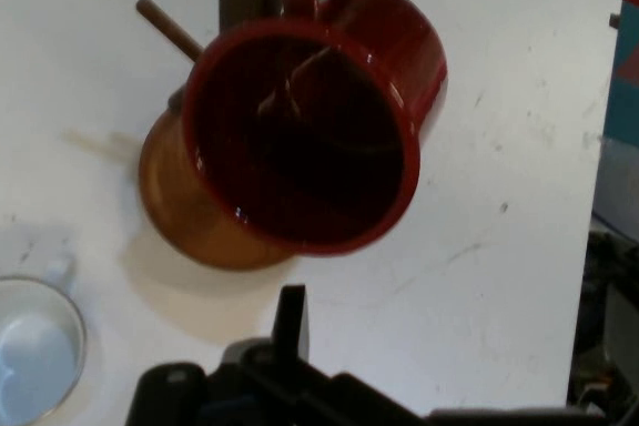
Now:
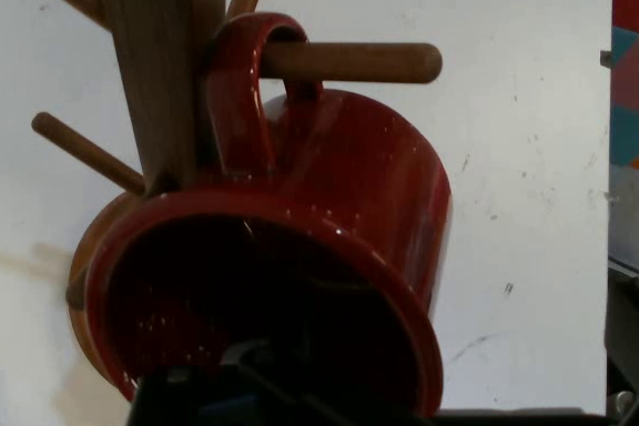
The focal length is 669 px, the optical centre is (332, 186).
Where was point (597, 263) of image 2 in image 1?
[585, 195]
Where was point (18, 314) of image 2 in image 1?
[94, 186]
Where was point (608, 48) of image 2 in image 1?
[618, 12]
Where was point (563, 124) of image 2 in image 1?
[568, 75]
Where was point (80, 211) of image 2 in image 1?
[148, 110]
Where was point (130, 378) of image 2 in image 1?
[205, 169]
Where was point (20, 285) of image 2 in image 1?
[97, 164]
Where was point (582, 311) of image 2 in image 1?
[567, 231]
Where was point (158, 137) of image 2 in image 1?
[236, 2]
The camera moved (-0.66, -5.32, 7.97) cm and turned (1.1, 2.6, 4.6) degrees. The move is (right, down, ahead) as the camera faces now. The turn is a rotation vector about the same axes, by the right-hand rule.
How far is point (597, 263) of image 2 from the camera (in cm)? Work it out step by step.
In image 1: (585, 195)
Lens distortion: small
Without the rotation = (585, 195) rotated by (-1.1, -2.6, -4.6) degrees = (551, 189)
Parallax in y = 189 - 263 = -74 px
Pixels from centre = 189 - 186 = 3 px
Depth = (focal length * move down - pixels from centre * move ahead) / parallax = (669 * (-5.32) - 3 * 7.97) / (-74) = (-3559.08 - 23.91) / (-74) = -3582.99 / (-74) = 48.4 cm
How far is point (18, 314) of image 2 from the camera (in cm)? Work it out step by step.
In image 1: (94, 186)
Lens distortion: small
Without the rotation = (94, 186) rotated by (-1.1, -2.6, -4.6) degrees = (60, 220)
Parallax in y = 220 - 314 = -94 px
Pixels from centre = 220 - 186 = 34 px
Depth = (focal length * move down - pixels from centre * move ahead) / parallax = (669 * (-5.32) - 34 * 7.97) / (-94) = (-3559.08 - 270.98) / (-94) = -3830.06 / (-94) = 40.7 cm
